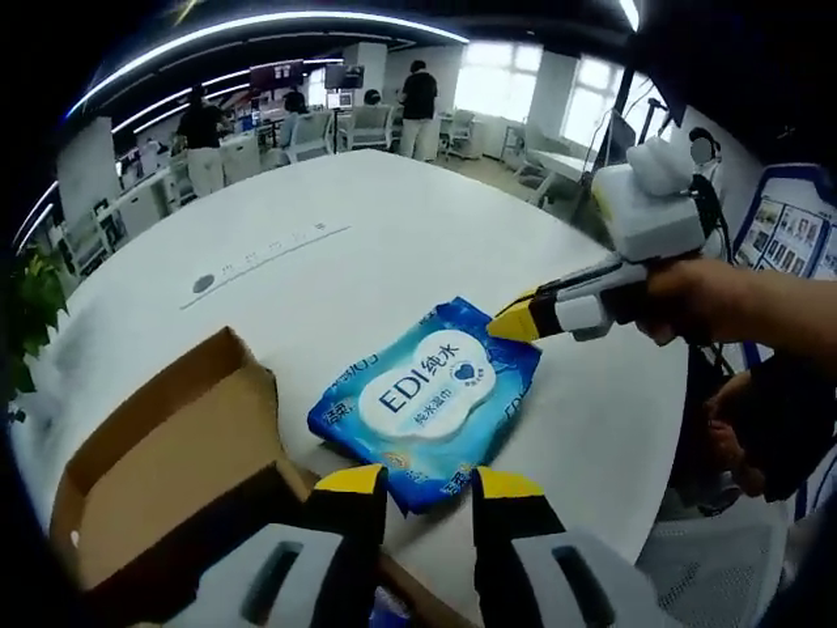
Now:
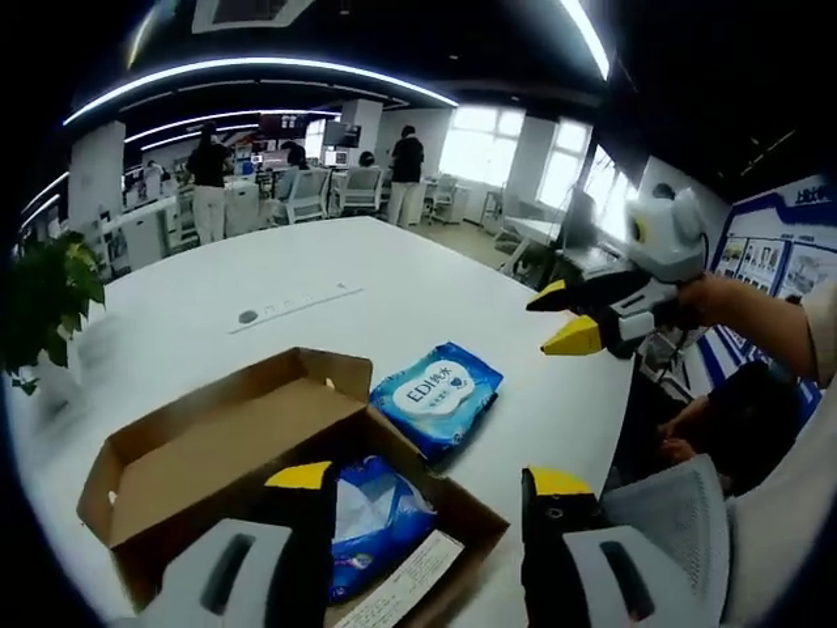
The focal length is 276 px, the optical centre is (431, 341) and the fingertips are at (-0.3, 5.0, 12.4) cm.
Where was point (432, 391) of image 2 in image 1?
[422, 392]
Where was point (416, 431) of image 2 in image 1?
[393, 467]
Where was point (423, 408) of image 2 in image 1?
[404, 427]
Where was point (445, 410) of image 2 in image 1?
[442, 428]
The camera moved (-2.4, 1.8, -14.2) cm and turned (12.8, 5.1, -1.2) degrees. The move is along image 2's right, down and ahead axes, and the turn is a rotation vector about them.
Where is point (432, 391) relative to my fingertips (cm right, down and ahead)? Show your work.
In image 1: (422, 392)
Lens distortion: small
With the camera's turn undone = (422, 392) rotated by (-12.8, -5.1, 1.2) degrees = (394, 460)
Parallax in y = 460 - 391 = 69 px
Pixels from centre = 460 - 341 = 119 px
Depth = (focal length × move down - pixels from centre × move ahead) / parallax = (276 × 1.8 - 119 × (-14.2)) / 69 = (496.8 - (-1689.8)) / 69 = 2186.6 / 69 = 31.7 cm
Right of the camera = (x - centre x) × depth / focal length = (432 - 431) × 31.7 / 276 = 0.1 cm
Down from the camera = (y - centre y) × depth / focal length = (391 - 341) × 31.7 / 276 = 5.7 cm
From the fingertips = (right, down, depth) - fingertips = (0.1, 5.7, 31.7) - (-0.3, 5.0, 12.4) = (0.4, 0.7, 19.3) cm
Between the fingers? no
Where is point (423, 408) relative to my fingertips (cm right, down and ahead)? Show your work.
In image 1: (404, 427)
Lens distortion: small
With the camera's turn undone = (404, 427) rotated by (-12.8, -5.1, 1.2) degrees = (372, 502)
Parallax in y = 502 - 408 = 94 px
Pixels from centre = 502 - 341 = 161 px
Depth = (focal length × move down - pixels from centre × move ahead) / parallax = (276 × 1.8 - 161 × (-14.2)) / 94 = (496.8 - (-2286.2)) / 94 = 2783 / 94 = 29.6 cm
Right of the camera ≈ -0.9 cm
Down from the camera ≈ 7.4 cm
From the fingertips = (right, down, depth) - fingertips = (-0.9, 7.4, 29.6) - (-0.3, 5.0, 12.4) = (-0.6, 2.4, 17.2) cm
Between the fingers? no
